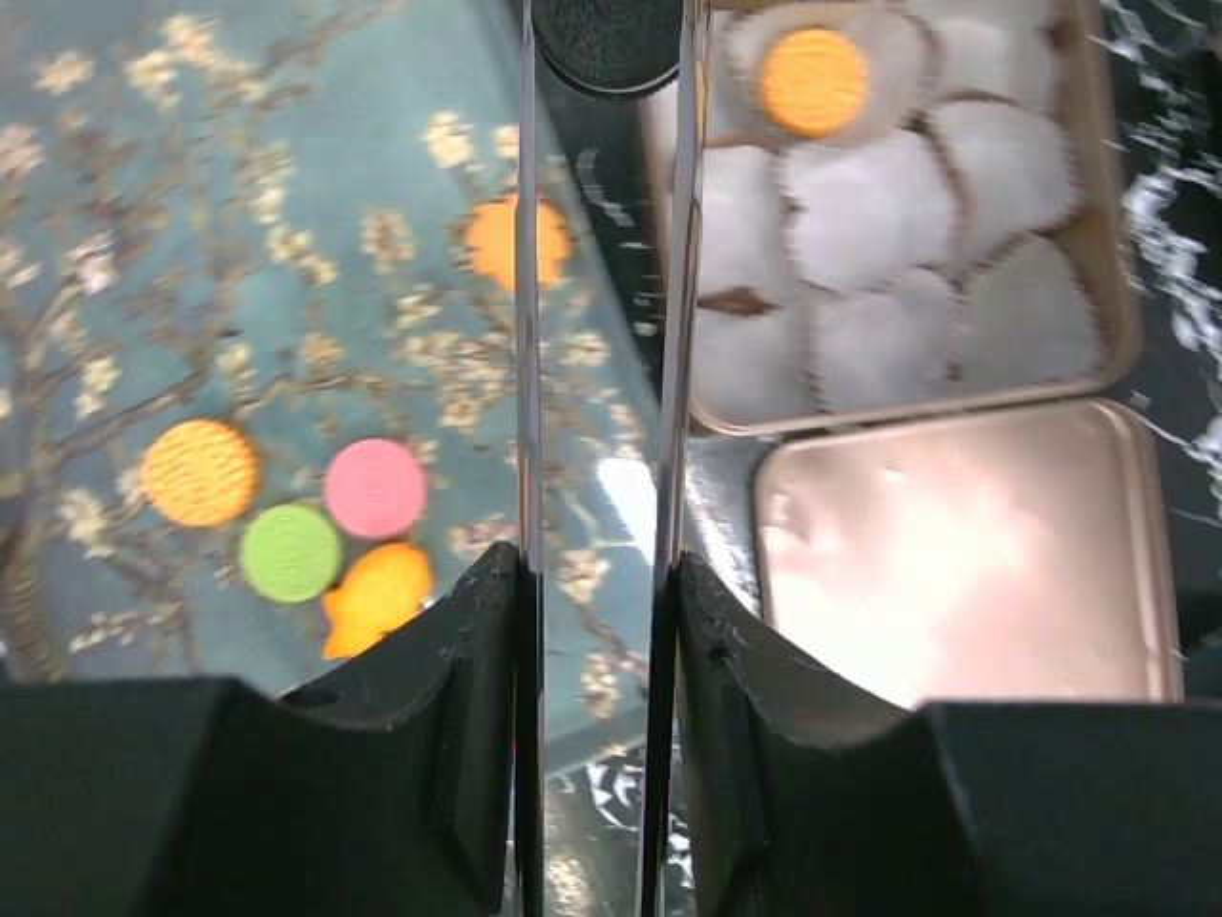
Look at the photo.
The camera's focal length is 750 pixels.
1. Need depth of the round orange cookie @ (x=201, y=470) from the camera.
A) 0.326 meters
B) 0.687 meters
A)
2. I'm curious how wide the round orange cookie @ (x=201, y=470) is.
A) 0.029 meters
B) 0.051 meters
B)
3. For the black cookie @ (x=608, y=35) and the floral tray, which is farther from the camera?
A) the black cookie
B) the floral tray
B)
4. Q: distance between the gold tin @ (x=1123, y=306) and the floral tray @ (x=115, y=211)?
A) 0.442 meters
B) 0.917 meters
A)
